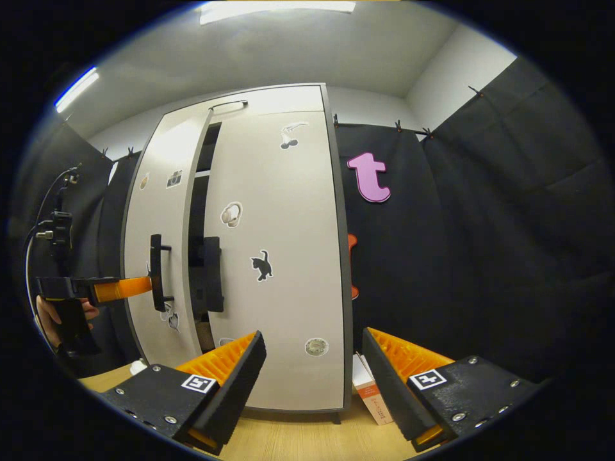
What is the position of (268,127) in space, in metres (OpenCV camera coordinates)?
(-0.089, -0.268, 0.409)

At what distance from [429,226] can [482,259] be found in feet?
0.95

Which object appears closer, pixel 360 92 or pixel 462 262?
pixel 462 262

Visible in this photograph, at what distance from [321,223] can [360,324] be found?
58.8 centimetres

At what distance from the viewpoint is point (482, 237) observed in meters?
0.58

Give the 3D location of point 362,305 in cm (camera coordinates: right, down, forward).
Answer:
(21.6, 32.9, 72.8)

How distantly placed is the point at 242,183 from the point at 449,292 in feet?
2.95

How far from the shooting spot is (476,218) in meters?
0.60

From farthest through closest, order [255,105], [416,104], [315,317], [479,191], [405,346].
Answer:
[416,104] → [479,191] → [255,105] → [315,317] → [405,346]

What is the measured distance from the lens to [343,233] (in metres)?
0.35

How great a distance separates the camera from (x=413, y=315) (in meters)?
0.69

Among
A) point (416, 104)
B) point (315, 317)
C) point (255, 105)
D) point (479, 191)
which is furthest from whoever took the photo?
point (416, 104)

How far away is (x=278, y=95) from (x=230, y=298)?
57.7 centimetres

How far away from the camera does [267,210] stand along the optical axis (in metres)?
0.36

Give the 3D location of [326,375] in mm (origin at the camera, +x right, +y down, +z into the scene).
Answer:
(35, 316, 299)

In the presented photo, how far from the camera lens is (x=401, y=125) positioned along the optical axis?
963mm

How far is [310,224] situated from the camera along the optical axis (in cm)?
35.6

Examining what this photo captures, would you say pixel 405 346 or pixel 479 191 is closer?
pixel 405 346

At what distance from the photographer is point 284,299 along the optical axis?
1.079 feet

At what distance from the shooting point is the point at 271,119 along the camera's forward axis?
1.364 ft

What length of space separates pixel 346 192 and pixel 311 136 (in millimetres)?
475

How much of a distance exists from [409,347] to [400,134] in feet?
3.73

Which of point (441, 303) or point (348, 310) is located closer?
point (348, 310)
